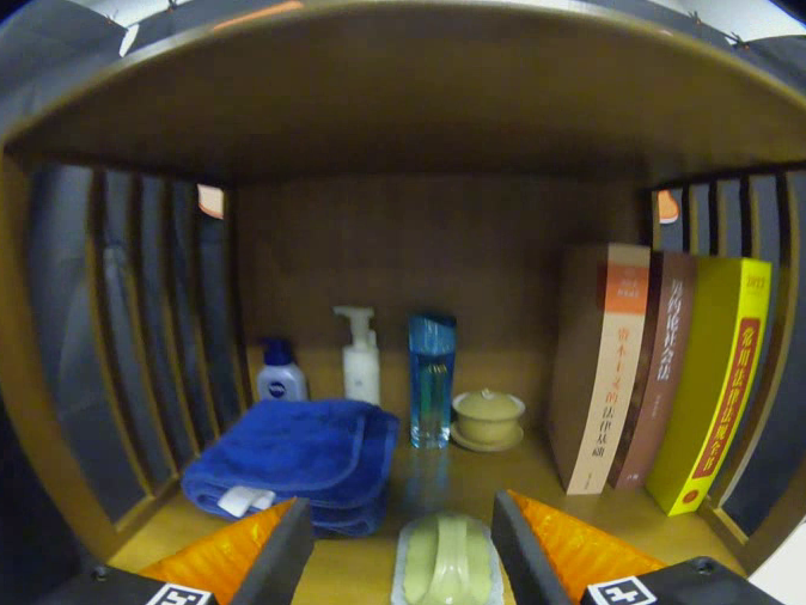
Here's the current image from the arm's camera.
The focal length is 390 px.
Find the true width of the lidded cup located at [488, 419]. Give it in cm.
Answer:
7.7 centimetres
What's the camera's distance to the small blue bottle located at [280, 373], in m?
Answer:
0.475 metres
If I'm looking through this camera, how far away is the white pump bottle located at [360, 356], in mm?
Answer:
467 millimetres
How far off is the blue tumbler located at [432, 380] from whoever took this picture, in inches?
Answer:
17.5 inches
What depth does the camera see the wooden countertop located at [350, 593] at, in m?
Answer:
0.240 metres
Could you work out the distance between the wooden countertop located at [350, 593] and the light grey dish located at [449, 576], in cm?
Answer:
8.9 centimetres
